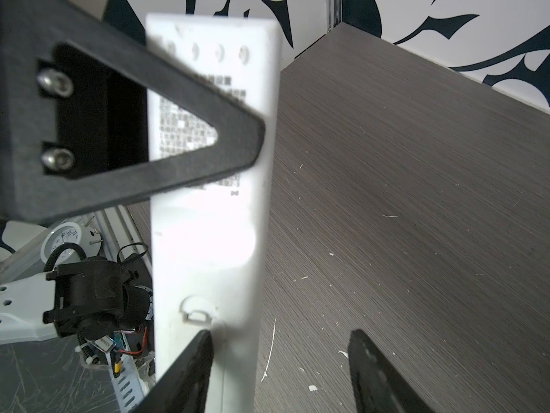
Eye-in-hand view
Is the spot at (63, 169) nearer the camera than the spot at (84, 360) is? Return a boolean.
true

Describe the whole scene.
A long white plastic object stands upright close to the camera, with a black bracket in front of its upper part and dark ridged gripper fingers at the bottom of the view. Behind it is a dark, grained surface with small bits of debris, bordered by white panels with dark curved shapes. At the lower left there is some black and white machinery with wires.

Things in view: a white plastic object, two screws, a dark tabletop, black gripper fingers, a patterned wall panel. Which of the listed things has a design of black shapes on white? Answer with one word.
Panel

Work out how far the spot at (183, 102) is from the camera's viewpoint. [millimeters] Just the number.
76

which one is more distant the spot at (425, 333) or the remote control at (209, 232)
spot at (425, 333)

Find which of the small latch notch at (197, 314) and the spot at (317, 350) lies farther from the camera.
spot at (317, 350)

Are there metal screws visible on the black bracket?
Yes, two metal screws can be seen on the black bracket.

